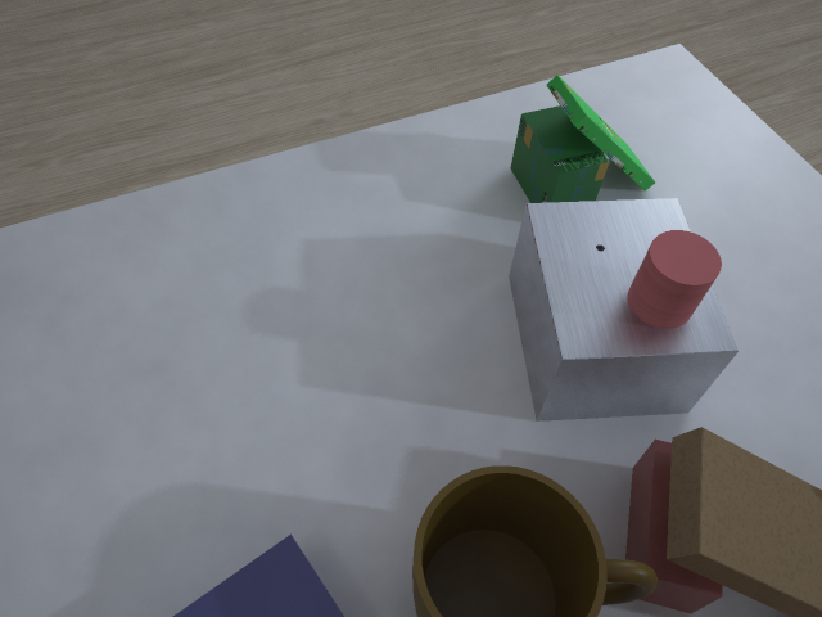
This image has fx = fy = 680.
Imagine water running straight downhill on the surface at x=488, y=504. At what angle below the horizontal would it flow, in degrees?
88 deg
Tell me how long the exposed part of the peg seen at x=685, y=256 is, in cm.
4.1cm
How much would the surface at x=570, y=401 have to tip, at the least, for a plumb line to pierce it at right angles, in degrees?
90 deg
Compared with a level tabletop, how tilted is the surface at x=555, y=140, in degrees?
0 deg
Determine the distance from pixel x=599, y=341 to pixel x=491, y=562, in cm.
13.4cm
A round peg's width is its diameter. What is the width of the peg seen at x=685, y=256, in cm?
3.7cm
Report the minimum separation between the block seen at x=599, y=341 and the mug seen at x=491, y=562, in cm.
6.9cm
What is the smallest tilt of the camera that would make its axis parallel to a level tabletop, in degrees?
55 deg
